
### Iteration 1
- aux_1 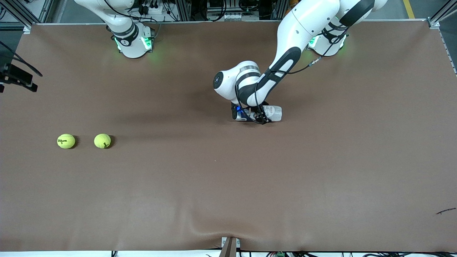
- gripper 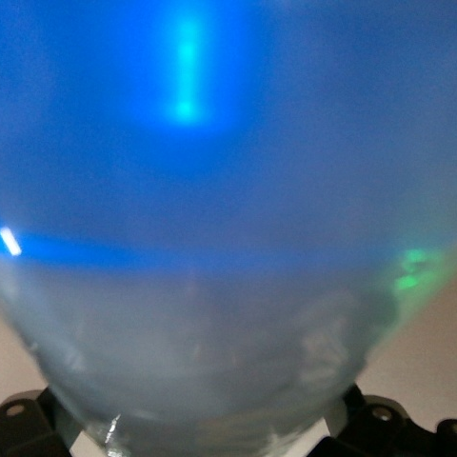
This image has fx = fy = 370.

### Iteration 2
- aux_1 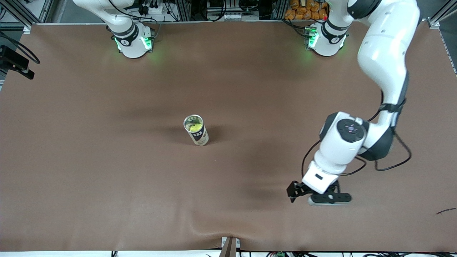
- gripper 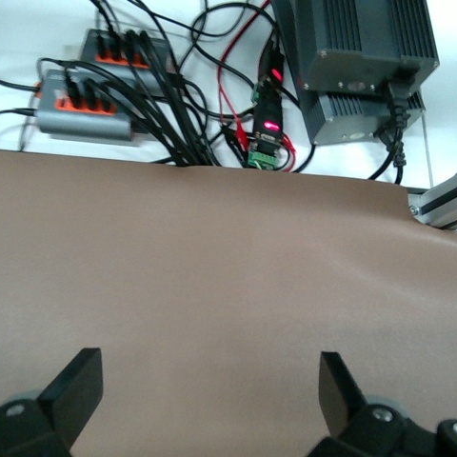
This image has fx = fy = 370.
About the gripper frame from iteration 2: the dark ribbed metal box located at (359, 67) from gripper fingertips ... 13.1 inches
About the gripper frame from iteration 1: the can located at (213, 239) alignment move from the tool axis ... Right 0.1 inches; up 2.3 inches
